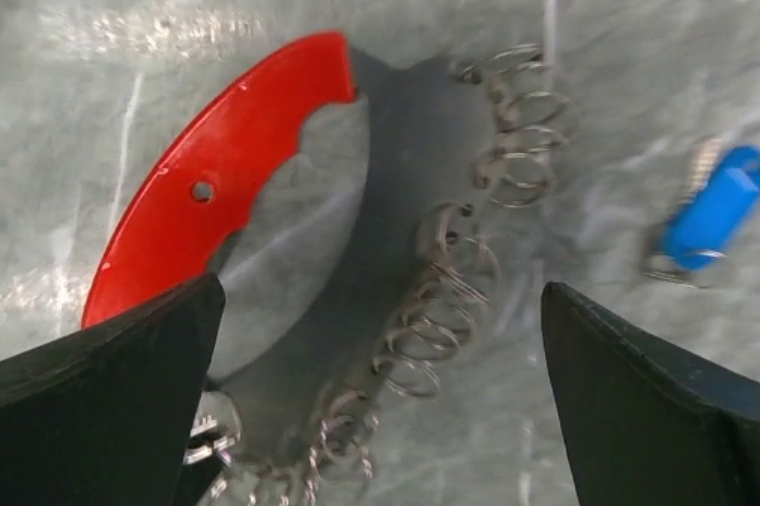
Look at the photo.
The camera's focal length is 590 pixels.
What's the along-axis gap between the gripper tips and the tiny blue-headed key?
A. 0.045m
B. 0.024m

A

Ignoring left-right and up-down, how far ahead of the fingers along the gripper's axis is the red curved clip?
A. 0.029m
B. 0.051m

A

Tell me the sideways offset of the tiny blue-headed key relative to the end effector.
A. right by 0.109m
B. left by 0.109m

A

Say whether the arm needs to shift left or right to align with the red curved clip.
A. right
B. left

B

